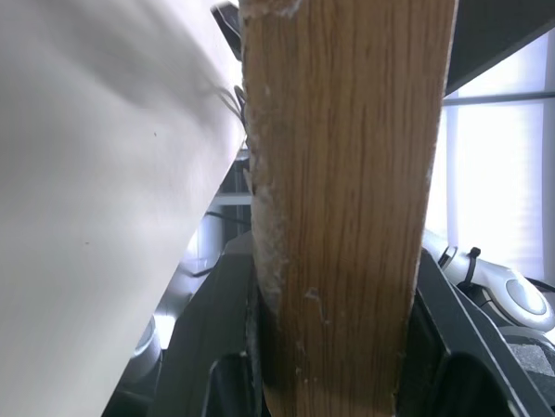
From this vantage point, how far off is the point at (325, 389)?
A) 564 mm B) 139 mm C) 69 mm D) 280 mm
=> C
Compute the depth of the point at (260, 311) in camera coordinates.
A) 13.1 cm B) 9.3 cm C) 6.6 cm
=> C
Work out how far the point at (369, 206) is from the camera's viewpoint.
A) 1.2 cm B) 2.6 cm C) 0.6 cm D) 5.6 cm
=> D
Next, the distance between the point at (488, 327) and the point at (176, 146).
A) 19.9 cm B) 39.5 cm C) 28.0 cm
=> A
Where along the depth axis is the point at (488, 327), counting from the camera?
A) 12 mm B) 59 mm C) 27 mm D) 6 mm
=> B
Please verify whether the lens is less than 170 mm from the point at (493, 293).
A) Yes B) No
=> B
